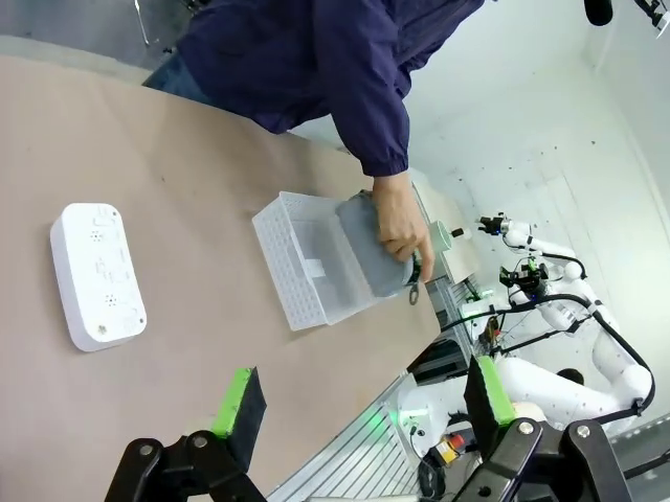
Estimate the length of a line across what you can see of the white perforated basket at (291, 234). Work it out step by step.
Actual size ~ 21.7 cm
Edge pixels: (288, 192), (337, 321)
Apparent size = sqrt((337 - 288)**2 + (321 - 192)**2) = 138 px
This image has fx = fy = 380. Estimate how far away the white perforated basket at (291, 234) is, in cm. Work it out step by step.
Distance = focal length * actual size / apparent size = 380 * 21.7 / 138 = 59.8 cm
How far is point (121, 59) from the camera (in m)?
1.39
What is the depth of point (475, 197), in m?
3.93
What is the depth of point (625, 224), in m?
3.01
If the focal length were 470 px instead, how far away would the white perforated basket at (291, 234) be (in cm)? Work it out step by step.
Distance = focal length * actual size / apparent size = 470 * 21.7 / 138 = 73.9 cm
